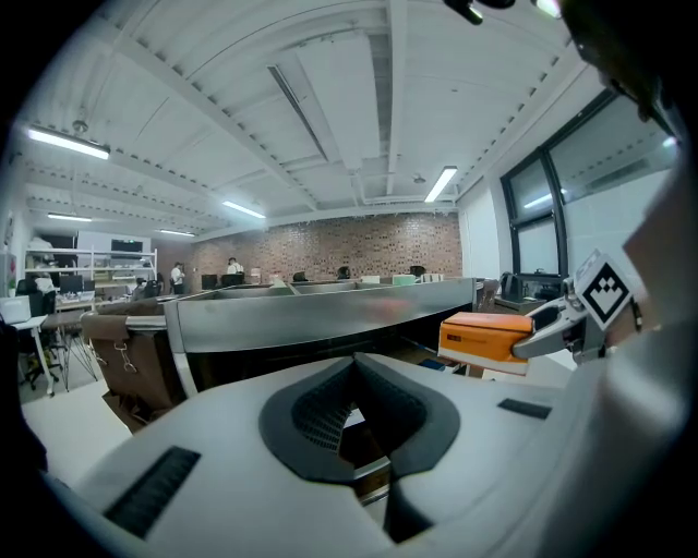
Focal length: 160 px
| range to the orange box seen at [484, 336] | 21 cm. |
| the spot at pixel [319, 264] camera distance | 396 cm. |
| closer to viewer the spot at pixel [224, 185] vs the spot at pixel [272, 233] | The spot at pixel [224, 185]. |
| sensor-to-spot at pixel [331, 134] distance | 147 cm. |
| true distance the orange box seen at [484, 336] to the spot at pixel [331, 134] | 213 cm. |
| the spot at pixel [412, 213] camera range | 374 cm. |
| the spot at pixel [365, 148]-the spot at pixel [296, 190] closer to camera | The spot at pixel [365, 148]. |
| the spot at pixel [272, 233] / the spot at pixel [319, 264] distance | 160 cm. |
